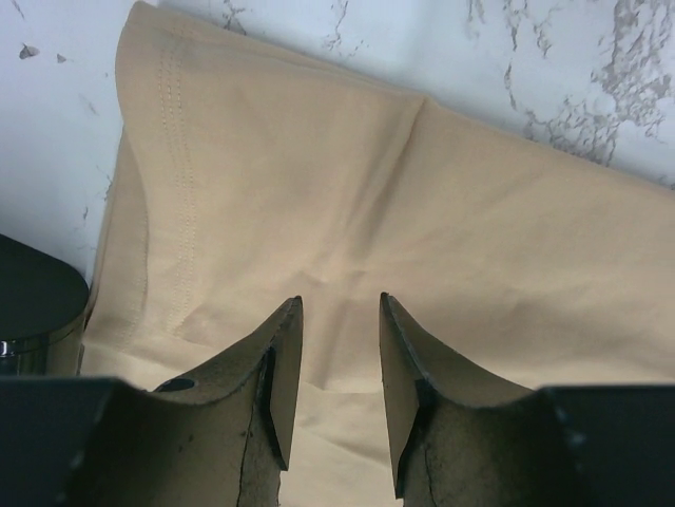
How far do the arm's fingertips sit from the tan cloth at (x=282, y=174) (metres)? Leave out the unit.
0.073

